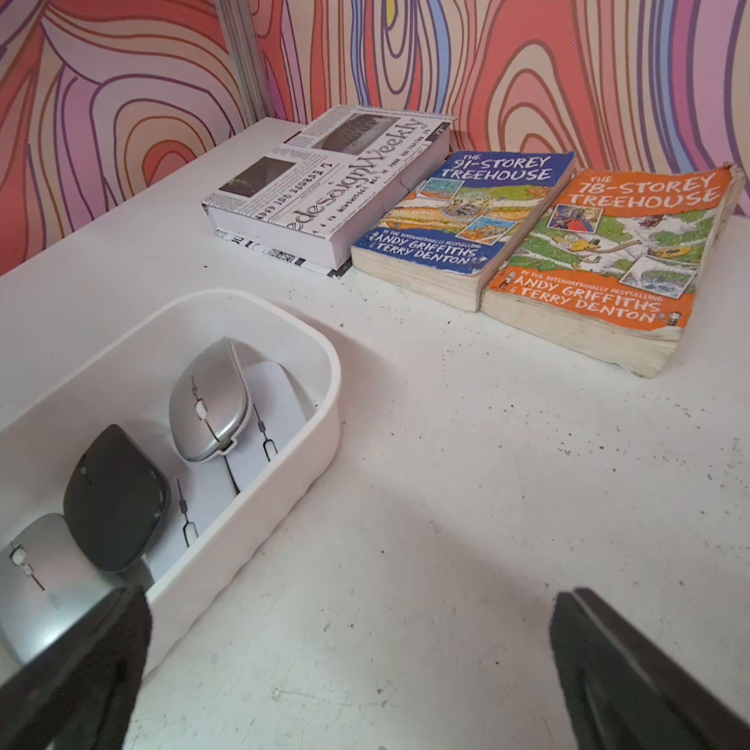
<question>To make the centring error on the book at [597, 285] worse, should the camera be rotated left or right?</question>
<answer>left</answer>
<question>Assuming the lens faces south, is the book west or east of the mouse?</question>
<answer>west</answer>
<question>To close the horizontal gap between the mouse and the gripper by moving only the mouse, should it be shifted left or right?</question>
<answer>right</answer>
